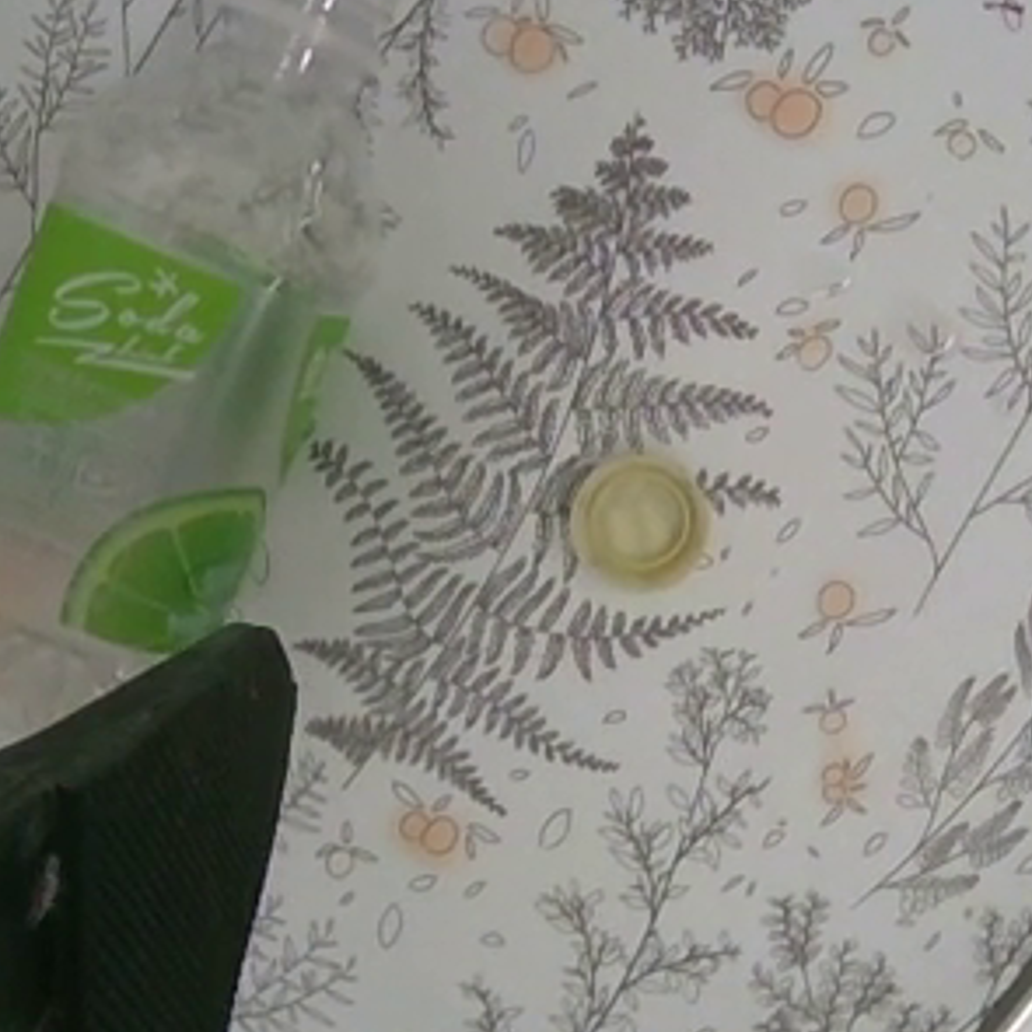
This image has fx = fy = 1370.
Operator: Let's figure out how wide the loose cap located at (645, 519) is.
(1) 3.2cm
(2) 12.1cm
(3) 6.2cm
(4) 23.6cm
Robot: 1
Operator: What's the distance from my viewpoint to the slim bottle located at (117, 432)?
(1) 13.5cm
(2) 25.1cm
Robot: 2
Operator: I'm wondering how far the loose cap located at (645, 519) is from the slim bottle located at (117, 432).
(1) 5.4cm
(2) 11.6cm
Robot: 2
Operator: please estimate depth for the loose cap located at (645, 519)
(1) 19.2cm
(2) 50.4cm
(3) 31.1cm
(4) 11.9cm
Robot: 3
